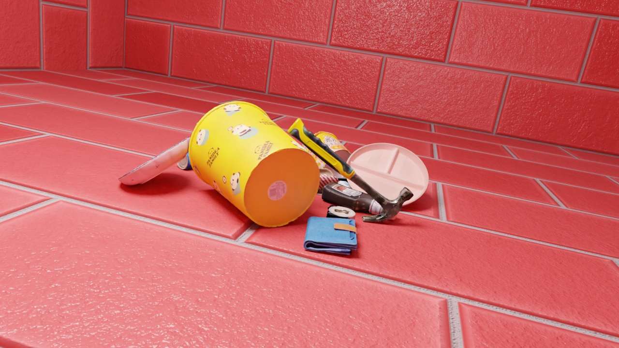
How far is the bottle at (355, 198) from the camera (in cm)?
112.6
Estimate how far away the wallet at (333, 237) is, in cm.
91.0
